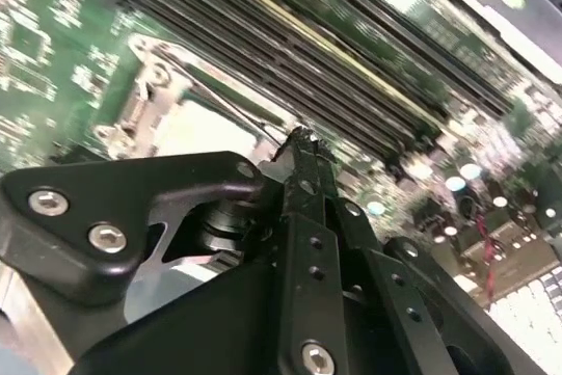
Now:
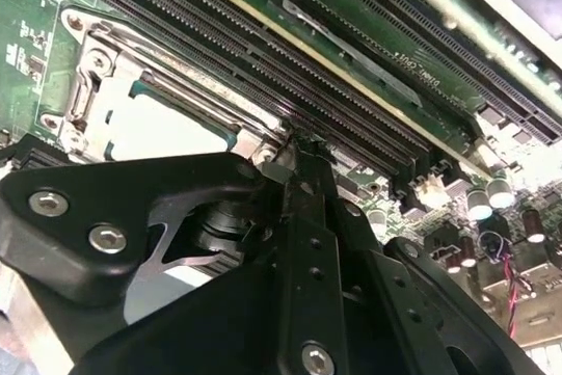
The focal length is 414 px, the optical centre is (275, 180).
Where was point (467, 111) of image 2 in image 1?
[438, 102]
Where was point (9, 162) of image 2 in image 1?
hidden
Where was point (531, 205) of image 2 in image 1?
[493, 178]
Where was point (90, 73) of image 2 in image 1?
[147, 85]
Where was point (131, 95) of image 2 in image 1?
[179, 102]
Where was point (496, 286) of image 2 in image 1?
[474, 250]
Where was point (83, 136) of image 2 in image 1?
[132, 142]
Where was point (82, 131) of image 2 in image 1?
[132, 137]
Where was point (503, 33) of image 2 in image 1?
[461, 7]
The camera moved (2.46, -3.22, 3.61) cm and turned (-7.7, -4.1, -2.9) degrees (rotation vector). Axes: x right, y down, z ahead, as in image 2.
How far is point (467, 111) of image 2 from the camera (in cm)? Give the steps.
In image 1: (438, 102)
Lens distortion: small
Without the rotation = (438, 102) rotated by (7.7, 4.1, 2.9) degrees = (485, 49)
Shift in y = 49 - 111 = -62 px
Pixels from centre = 49 - 180 = -131 px
Depth = (focal length * move down - pixels from centre * move ahead) / shift = (414 * (-3.22) - (-131) * 3.61) / (-62) = (-1333.08 - (-472.91)) / (-62) = -860.17 / (-62) = 13.9 cm
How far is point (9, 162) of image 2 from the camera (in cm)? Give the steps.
In image 1: hidden, so can't triangulate
Estimated depth: about 17.9 cm
